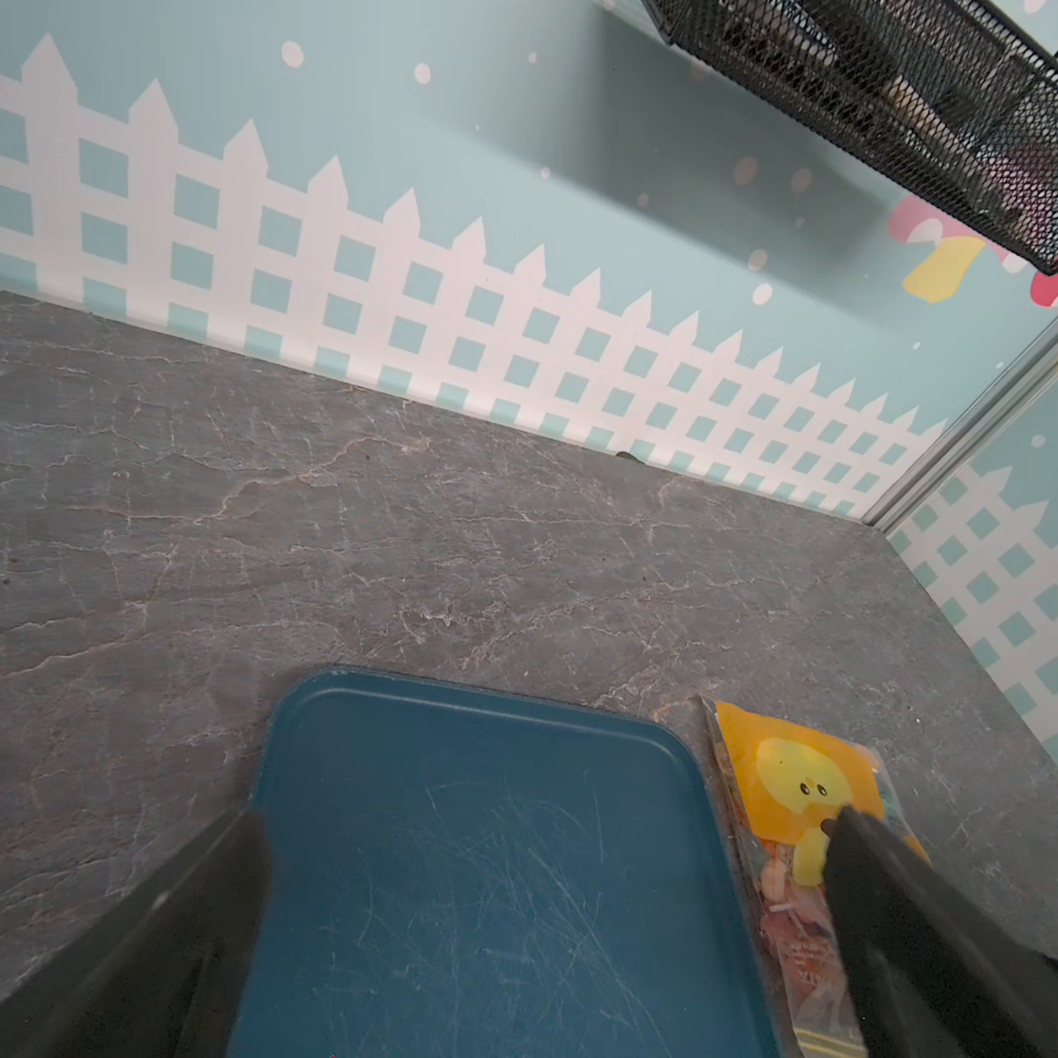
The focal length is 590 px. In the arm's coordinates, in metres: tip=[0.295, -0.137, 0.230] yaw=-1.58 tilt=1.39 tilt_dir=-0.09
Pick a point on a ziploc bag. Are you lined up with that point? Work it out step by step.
Ziploc bag: at (794, 773)
Spot straight below the gripper: below the picture
Offset right in the picture: about 0.289 m
Offset up in the picture: about 0.180 m
Picture right, in the arm's axes = (cos(yaw), sin(yaw)) = (cos(-1.58), sin(-1.58)) = (-0.009, -1.000)
Picture up, in the arm's axes = (-sin(yaw), cos(yaw)) = (1.000, -0.009)
Move = offset right * picture right + offset up * picture up = 0.289 * (-0.009, -1.000) + 0.180 * (1.000, -0.009) = (0.177, -0.291) m
Goal = tip + move = (0.295, -0.137) + (0.177, -0.291) = (0.472, -0.428) m
Distance to move = sqrt(0.177^2 + (-0.291)^2) = 0.341 m
Lined up (within 0.02 m)? 0.341 >= 0.02, so no
